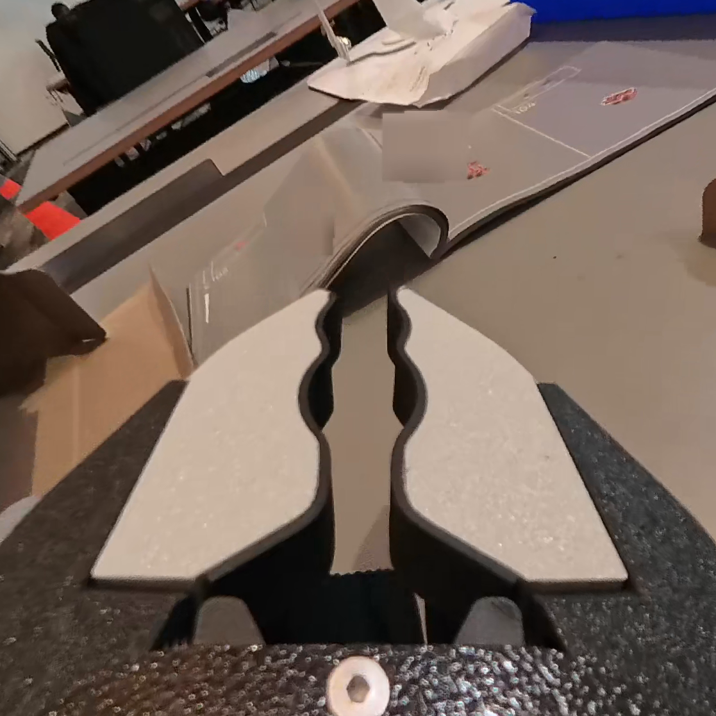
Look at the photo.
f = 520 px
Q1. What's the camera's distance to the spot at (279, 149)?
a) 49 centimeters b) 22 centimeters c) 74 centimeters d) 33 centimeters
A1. a

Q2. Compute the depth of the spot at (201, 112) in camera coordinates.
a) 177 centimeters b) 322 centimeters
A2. a

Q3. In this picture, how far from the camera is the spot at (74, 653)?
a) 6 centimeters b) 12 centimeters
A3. a

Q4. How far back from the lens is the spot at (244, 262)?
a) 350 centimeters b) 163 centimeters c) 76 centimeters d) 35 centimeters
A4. d

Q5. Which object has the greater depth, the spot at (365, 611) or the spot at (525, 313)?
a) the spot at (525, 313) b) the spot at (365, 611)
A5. a

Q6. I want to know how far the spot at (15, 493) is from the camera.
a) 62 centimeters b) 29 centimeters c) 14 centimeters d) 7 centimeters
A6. b

